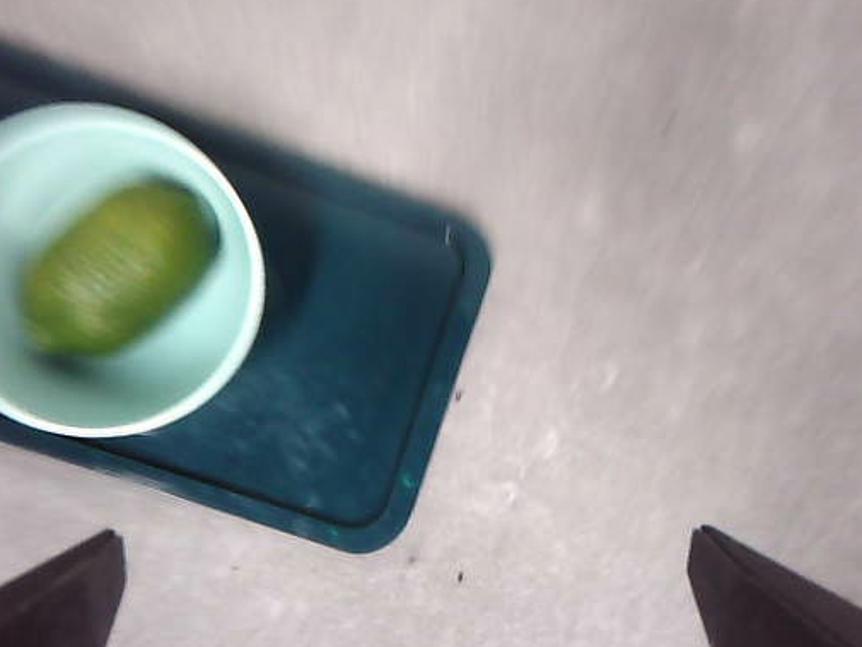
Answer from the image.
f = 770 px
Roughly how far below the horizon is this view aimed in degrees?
about 79 degrees
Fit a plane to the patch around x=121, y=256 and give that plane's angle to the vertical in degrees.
about 81 degrees
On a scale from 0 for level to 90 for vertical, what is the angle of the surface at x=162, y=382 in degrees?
about 59 degrees
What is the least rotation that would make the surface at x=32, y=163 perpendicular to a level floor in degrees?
about 31 degrees
